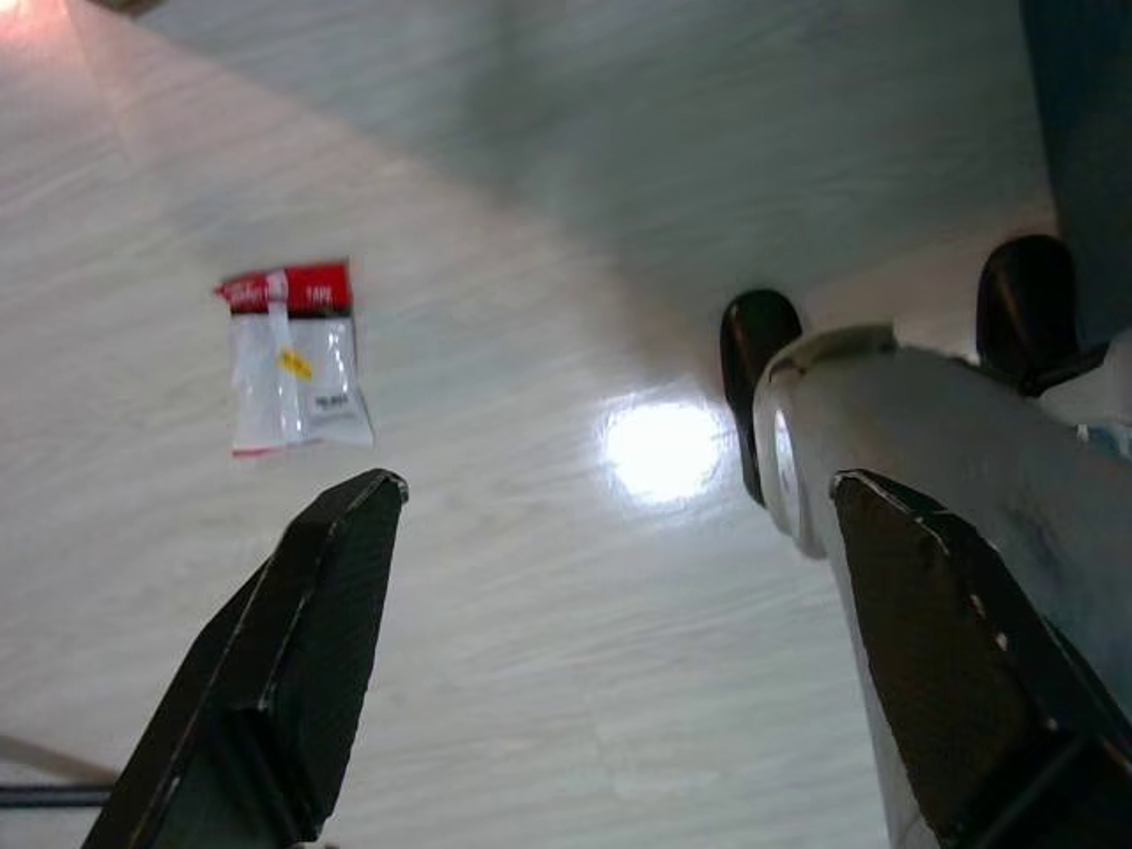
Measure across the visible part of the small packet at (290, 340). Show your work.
Physical size ≈ 15.6 cm
Endpoints: (283, 267), (302, 443)
Apparent size = √((302 - 283)² + (443 - 267)²) = 177 px
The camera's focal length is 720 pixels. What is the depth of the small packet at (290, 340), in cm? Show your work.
Distance = focal length · physical size / apparent size = 720 · 15.6 / 177 = 63.5 cm
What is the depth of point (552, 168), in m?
0.585
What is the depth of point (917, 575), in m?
0.085
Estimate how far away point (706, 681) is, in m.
0.695
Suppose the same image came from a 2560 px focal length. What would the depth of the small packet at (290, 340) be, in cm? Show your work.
Distance = focal length · physical size / apparent size = 2560 · 15.6 / 177 = 225.6 cm
